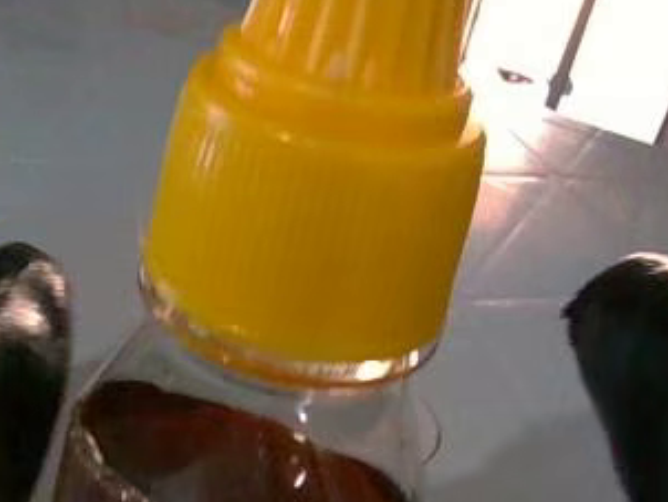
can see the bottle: 1.
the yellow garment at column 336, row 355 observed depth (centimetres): Not found.
